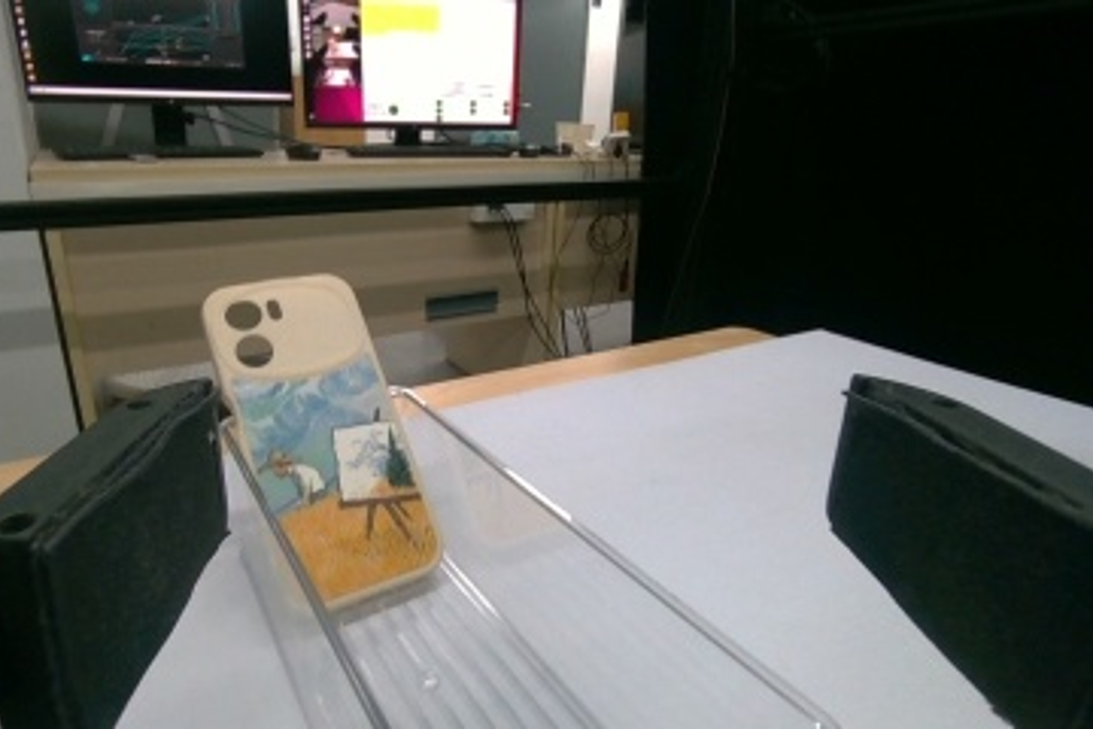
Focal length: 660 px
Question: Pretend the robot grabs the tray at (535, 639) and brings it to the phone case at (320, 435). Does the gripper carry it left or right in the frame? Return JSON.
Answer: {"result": "left"}

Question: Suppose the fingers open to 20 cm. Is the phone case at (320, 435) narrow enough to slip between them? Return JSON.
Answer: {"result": true}

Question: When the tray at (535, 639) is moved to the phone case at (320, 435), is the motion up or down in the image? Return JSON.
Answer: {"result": "up"}

